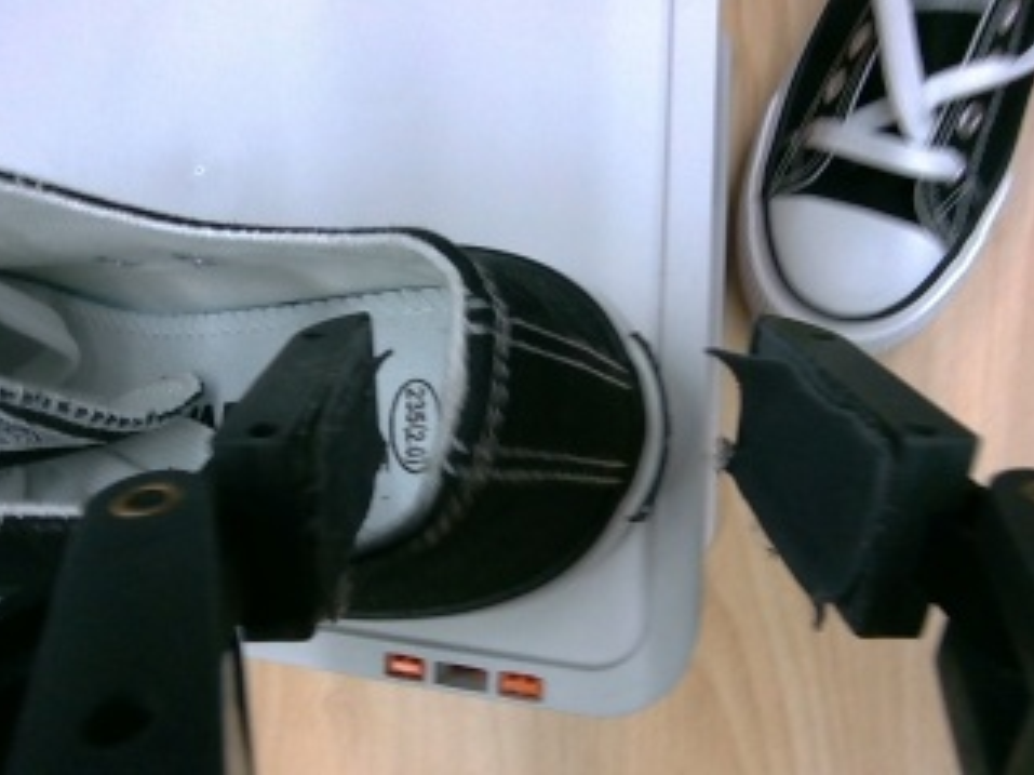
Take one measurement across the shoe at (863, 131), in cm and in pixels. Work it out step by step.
Physical size ≈ 8.8 cm
Edge pixels: (779, 95), (1005, 193)
Size in the image = √((1005 − 779)² + (193 − 95)²) = 246 px
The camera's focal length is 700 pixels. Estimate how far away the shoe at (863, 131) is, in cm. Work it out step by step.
Depth = focal length × physical size / size in the image = 700 × 8.8 / 246 = 25.0 cm
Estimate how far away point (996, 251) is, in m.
0.277
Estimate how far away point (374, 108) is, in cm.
18.0
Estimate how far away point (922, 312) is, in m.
0.252
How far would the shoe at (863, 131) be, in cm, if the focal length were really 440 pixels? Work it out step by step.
Depth = focal length × physical size / size in the image = 440 × 8.8 / 246 = 15.7 cm
